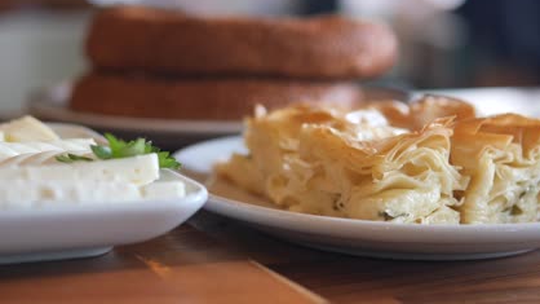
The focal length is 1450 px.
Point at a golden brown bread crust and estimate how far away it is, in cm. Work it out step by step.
Location: (239, 45)
Edges: (89, 38), (394, 51)
Span in the image = sqrt((394 - 89)^2 + (51 - 38)^2) = 305 px
True span: about 18.1 cm
Distance = focal length * true span / span in the image = 1450 * 18.1 / 305 = 86.0 cm
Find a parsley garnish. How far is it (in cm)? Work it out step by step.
Location: (124, 152)
Edges: (57, 155), (180, 163)
Span in the image = sqrt((180 - 57)^2 + (163 - 155)^2) = 123 px
True span: about 4.0 cm
Distance = focal length * true span / span in the image = 1450 * 4.0 / 123 = 47.2 cm
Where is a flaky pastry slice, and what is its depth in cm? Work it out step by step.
Location: (349, 164)
Edges: (217, 164), (465, 177)
Span in the image = sqrt((465 - 217)^2 + (177 - 164)^2) = 248 px
True span: about 9.3 cm
Distance = focal length * true span / span in the image = 1450 * 9.3 / 248 = 54.4 cm
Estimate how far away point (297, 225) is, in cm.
50.8
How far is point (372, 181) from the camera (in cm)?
52.2
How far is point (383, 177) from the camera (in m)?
0.521
